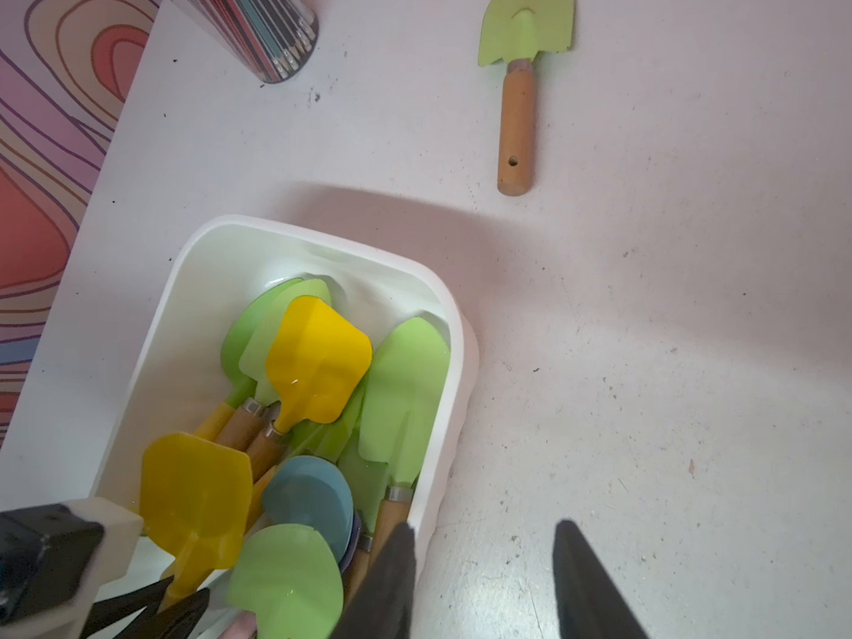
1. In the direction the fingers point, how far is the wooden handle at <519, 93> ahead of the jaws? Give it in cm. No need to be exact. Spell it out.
Twenty-five centimetres.
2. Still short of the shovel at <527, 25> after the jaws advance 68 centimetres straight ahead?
No.
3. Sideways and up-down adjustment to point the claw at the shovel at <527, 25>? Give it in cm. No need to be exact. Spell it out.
Right by three centimetres, then up by thirteen centimetres.
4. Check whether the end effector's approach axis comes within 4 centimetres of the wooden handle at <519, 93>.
No.
